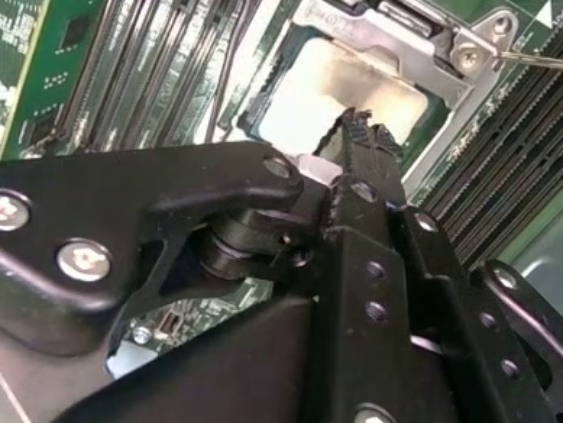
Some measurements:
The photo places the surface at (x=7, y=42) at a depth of one hundred eighty millimetres.
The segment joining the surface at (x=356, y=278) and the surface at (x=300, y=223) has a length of twenty-six millimetres.
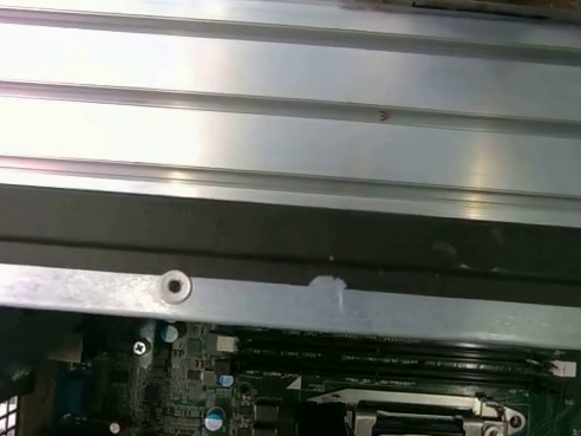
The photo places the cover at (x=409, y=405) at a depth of two hundred eleven millimetres.
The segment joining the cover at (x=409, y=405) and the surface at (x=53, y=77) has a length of two hundred forty-four millimetres.
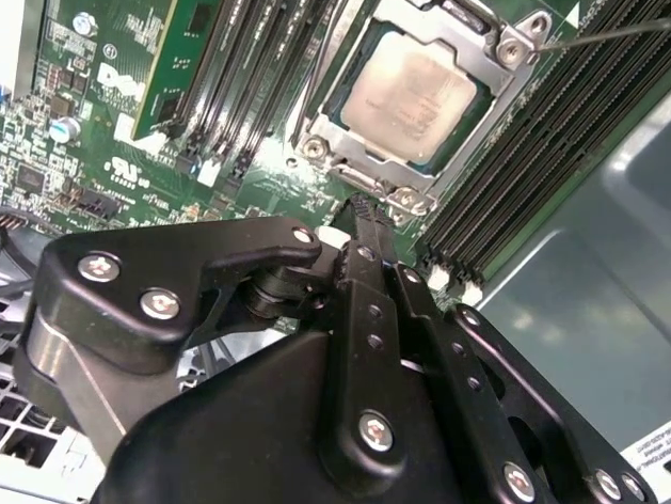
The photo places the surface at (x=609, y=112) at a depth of one hundred seventy-two millimetres.
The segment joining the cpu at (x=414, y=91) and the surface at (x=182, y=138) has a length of ninety-seven millimetres.
